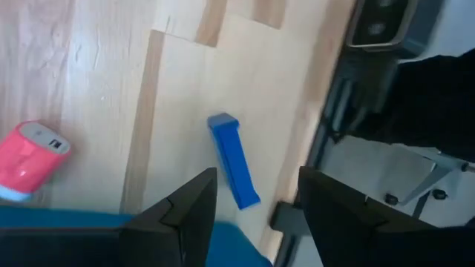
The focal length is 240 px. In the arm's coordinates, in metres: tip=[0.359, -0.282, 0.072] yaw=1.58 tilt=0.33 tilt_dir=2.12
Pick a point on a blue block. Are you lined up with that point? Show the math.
Blue block: at (223, 124)
Spot straight below the gripper: (234, 153)
Gap right in the picture: about -0.007 m
Gap up in the picture: about 0.019 m
Picture right, in the arm's axes = (cos(yaw), sin(yaw)) = (cos(1.58), sin(1.58)) = (-0.009, 1.000)
Picture up, in the arm's axes = (-sin(yaw), cos(yaw)) = (-1.000, -0.009)
Move = gap right * picture right + gap up * picture up = -0.007 * (-0.009, 1.000) + 0.019 * (-1.000, -0.009) = (-0.019, -0.007) m
Target = tip + move = (0.359, -0.282) + (-0.019, -0.007) = (0.340, -0.289) m
Length of the move = sqrt((-0.019)^2 + (-0.007)^2) = 0.02025 m
Lined up (within 0.02 m)? 0.02025 >= 0.02, so no
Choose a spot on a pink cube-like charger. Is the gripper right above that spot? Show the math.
Pink cube-like charger: at (35, 150)
Spot straight below the gripper: (234, 153)
Gap right in the picture: about -0.110 m
Gap up in the picture: about 0.008 m
Picture right, in the arm's axes = (cos(yaw), sin(yaw)) = (cos(1.58), sin(1.58)) = (-0.009, 1.000)
Picture up, in the arm's axes = (-sin(yaw), cos(yaw)) = (-1.000, -0.009)
Move = gap right * picture right + gap up * picture up = -0.110 * (-0.009, 1.000) + 0.008 * (-1.000, -0.009) = (-0.007, -0.110) m
Target = tip + move = (0.359, -0.282) + (-0.007, -0.110) = (0.352, -0.392) m
Length of the move = sqrt((-0.007)^2 + (-0.110)^2) = 0.110 m
Lined up (within 0.02 m)? 0.110 >= 0.02, so no
